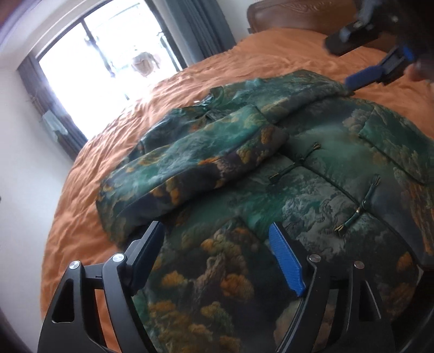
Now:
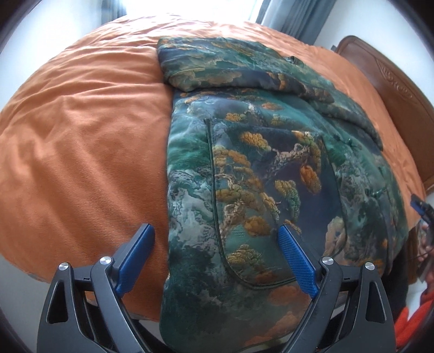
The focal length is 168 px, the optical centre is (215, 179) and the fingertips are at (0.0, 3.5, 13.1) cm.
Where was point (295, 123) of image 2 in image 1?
[204, 228]
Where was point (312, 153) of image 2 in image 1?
[229, 257]
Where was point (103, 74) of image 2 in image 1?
[84, 249]
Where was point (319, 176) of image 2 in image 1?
[247, 277]
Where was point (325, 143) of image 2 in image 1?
[248, 220]
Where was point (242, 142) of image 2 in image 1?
[164, 288]
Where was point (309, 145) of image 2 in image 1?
[222, 250]
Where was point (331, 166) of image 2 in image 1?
[262, 247]
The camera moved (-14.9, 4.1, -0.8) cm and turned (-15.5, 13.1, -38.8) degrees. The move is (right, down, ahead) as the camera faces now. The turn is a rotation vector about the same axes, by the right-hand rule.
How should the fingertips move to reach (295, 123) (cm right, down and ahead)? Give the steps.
Match in image 1: (204, 228)
Lens distortion: too large to triangulate
Depth ≈ 16.8 cm
Right of the camera ≈ 9.2 cm
Down from the camera ≈ -6.3 cm
From the fingertips = (right, down, depth) - fingertips = (9.2, -6.3, 16.8) - (0.0, 3.5, 13.1) = (9.2, -9.8, 3.7) cm
Between the fingers? no
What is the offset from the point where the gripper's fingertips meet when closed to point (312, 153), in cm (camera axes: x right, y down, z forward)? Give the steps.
Match in image 1: (229, 257)
Lens distortion: too large to triangulate
Depth ≈ 15.0 cm
Right of the camera ≈ 10.0 cm
Down from the camera ≈ -2.6 cm
From the fingertips = (right, down, depth) - fingertips = (10.0, -2.6, 15.0) - (0.0, 3.5, 13.1) = (10.0, -6.1, 1.9) cm
Between the fingers? no
